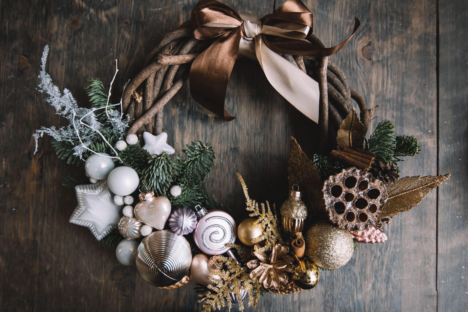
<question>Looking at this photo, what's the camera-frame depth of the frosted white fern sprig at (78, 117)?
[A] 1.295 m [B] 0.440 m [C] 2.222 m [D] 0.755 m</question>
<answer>B</answer>
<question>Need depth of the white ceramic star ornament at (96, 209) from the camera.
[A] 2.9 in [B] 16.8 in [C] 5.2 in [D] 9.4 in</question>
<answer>B</answer>
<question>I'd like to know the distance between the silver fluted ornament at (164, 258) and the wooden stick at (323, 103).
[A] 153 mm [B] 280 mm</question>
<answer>B</answer>
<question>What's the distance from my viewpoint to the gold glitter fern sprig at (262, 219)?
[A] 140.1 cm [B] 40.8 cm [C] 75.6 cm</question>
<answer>B</answer>
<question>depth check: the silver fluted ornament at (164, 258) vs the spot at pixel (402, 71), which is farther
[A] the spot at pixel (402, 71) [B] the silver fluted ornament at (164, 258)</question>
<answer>A</answer>
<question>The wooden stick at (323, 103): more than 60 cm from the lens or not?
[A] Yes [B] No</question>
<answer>B</answer>
